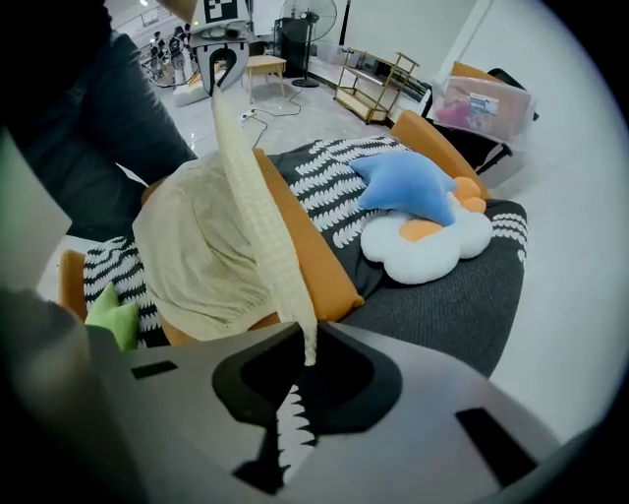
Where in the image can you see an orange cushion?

(317,263)

